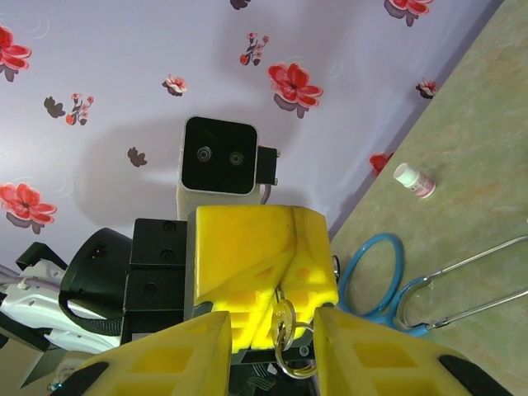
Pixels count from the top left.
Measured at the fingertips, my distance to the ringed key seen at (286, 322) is 0.008 meters.
